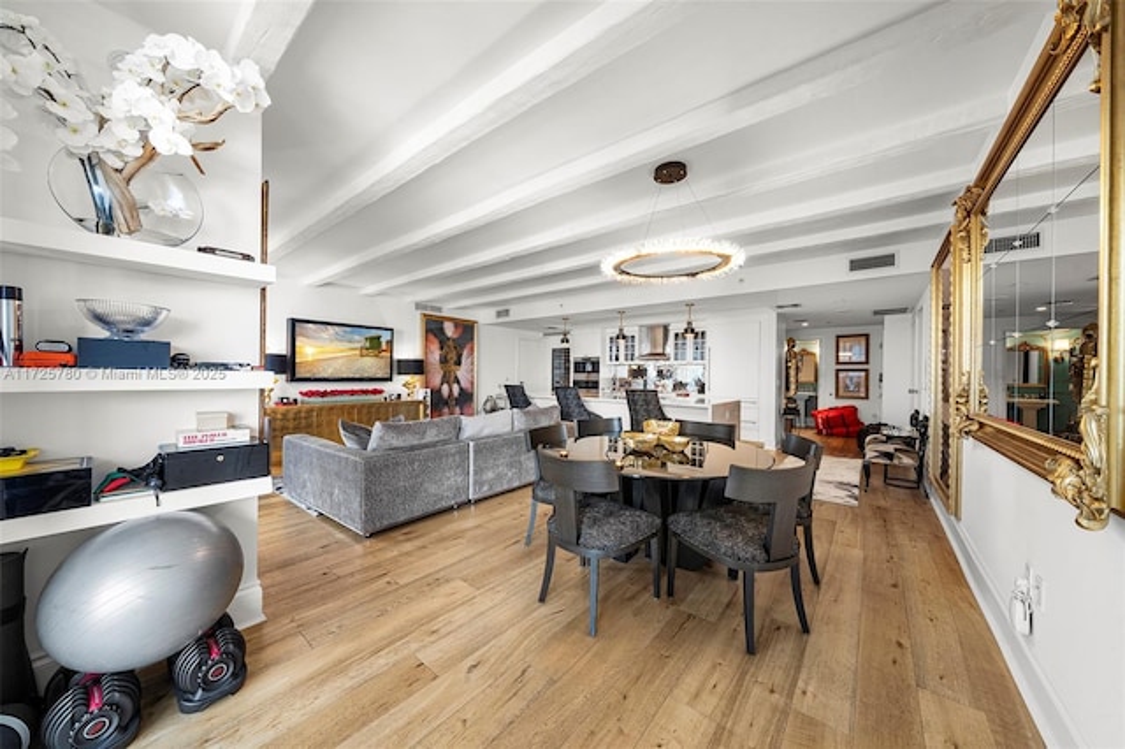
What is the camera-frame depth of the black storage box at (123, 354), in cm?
149.6
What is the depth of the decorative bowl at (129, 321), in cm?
154.5
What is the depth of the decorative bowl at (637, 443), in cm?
264.3
